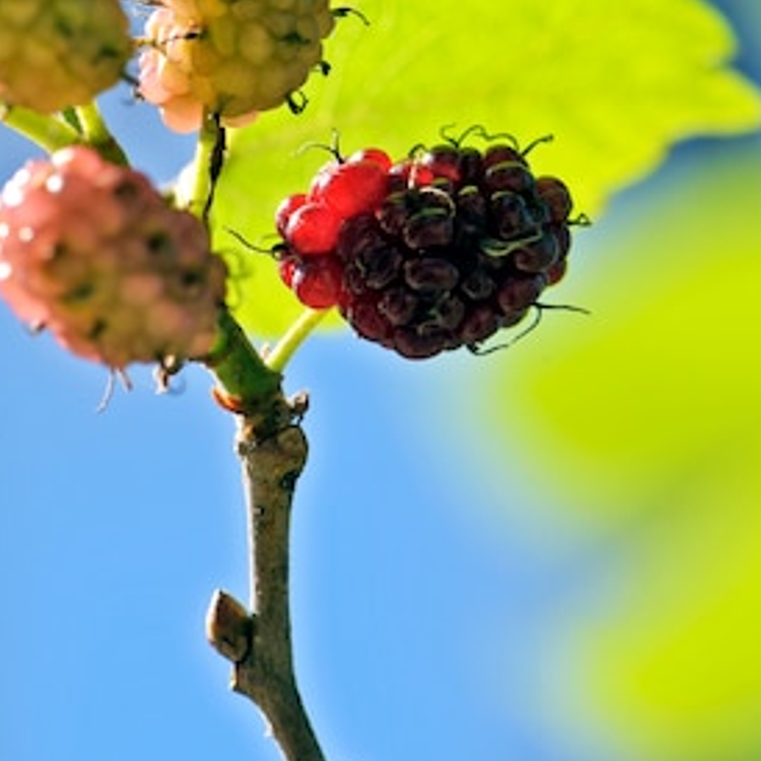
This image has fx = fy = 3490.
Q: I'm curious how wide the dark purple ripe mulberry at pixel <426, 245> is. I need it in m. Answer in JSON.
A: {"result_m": 0.014}
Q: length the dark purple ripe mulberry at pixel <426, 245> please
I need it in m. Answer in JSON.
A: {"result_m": 0.019}
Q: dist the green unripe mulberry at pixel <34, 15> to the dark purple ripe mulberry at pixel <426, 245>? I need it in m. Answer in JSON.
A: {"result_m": 0.041}
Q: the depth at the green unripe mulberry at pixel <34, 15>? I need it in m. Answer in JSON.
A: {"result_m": 0.201}
